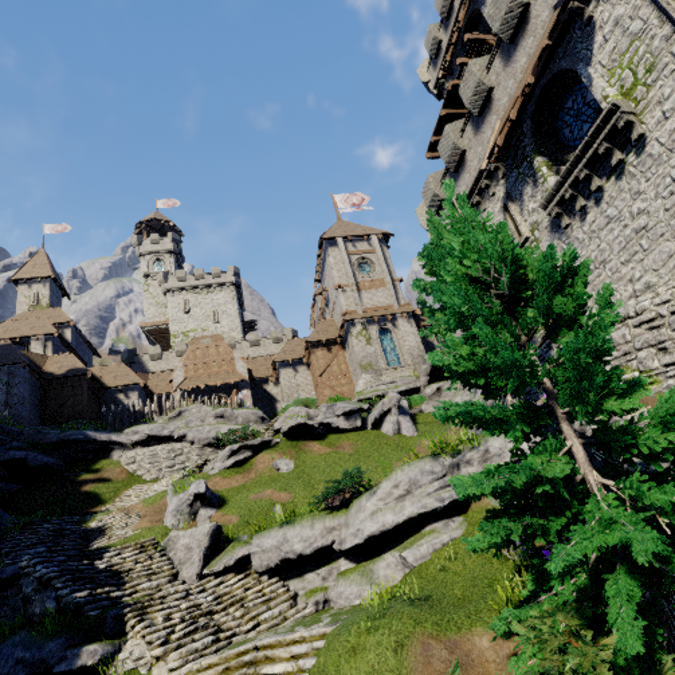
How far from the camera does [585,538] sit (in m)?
4.52

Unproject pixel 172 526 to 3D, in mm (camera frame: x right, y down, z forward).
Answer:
(-6424, 7467, 16947)

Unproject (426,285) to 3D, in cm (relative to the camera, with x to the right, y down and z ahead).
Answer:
(365, -209, 1743)

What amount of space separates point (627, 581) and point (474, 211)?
5847 millimetres

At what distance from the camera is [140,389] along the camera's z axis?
39003mm

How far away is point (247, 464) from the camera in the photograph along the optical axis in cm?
2174

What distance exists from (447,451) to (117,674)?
990cm

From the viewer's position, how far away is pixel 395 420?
24.1 m

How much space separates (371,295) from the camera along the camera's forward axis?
38.7 meters

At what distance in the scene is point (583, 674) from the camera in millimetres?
4184

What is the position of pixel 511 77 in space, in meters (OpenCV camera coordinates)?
(6.94, -10.22, 17.16)

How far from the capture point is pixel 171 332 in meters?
63.7

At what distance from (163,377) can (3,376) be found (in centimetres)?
1333

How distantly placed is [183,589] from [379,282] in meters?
30.7

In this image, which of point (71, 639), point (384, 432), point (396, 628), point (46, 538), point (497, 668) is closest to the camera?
point (497, 668)

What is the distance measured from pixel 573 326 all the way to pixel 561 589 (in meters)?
3.76

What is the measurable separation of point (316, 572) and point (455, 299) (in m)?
9.82

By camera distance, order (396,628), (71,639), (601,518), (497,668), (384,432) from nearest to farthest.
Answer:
(601,518) < (497,668) < (396,628) < (71,639) < (384,432)

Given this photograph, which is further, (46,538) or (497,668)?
(46,538)

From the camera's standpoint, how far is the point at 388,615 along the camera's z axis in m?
7.10

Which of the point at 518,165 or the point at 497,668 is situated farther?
the point at 518,165

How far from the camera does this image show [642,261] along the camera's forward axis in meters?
12.8

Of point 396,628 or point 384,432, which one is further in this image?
point 384,432
